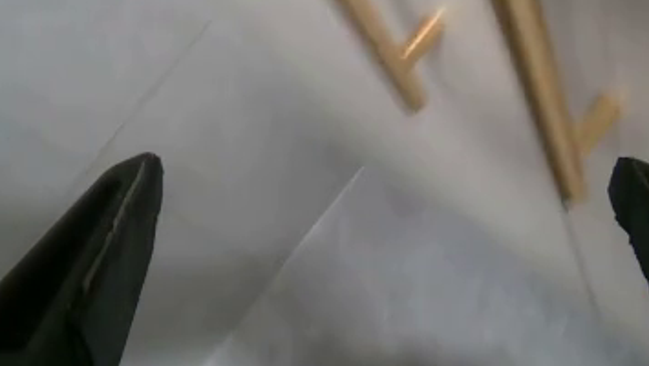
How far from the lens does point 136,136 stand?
635 millimetres

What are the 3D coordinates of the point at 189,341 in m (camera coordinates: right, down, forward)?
(-0.200, 0.236, 0.895)

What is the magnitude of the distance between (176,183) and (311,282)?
279 millimetres

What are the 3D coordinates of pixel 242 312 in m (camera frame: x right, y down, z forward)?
(-0.126, 0.200, 0.928)

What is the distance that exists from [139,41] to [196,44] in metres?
0.059

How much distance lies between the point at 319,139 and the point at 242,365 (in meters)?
0.369

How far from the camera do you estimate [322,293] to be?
877mm

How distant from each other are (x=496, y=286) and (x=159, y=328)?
18.31 inches

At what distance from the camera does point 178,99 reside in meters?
0.634

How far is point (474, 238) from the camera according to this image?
78.3 centimetres

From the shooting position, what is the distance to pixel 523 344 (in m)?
0.710

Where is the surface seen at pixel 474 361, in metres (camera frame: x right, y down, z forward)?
(0.188, 0.222, 0.733)

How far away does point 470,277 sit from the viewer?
77.0 centimetres

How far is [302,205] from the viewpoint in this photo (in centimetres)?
87.8

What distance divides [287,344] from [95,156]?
412 mm

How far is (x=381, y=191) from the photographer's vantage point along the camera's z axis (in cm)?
88.0

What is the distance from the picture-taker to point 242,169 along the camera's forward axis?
0.763 meters

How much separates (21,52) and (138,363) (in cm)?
50.5

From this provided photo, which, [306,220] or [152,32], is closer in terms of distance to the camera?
[152,32]
